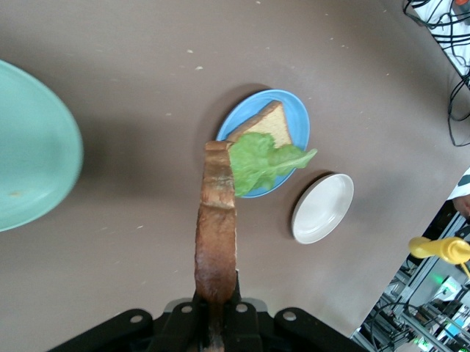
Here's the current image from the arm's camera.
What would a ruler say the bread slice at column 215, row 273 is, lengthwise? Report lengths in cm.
roughly 8.1 centimeters
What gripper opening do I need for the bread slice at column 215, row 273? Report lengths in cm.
roughly 1.6 centimeters
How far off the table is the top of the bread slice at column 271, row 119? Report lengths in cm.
roughly 2.4 centimeters
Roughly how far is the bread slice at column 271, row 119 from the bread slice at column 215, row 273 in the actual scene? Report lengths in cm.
roughly 38.9 centimeters
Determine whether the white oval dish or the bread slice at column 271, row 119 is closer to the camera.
the bread slice
